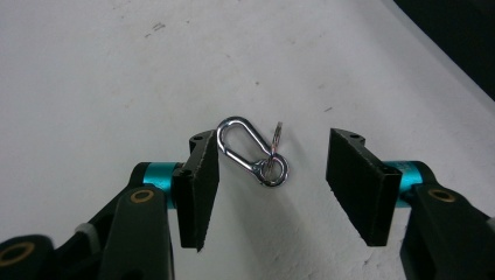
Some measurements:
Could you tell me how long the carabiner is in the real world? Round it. That's around 0.05 m.
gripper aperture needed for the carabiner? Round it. Somewhere near 0.02 m.
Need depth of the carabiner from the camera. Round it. It's 0.13 m away.
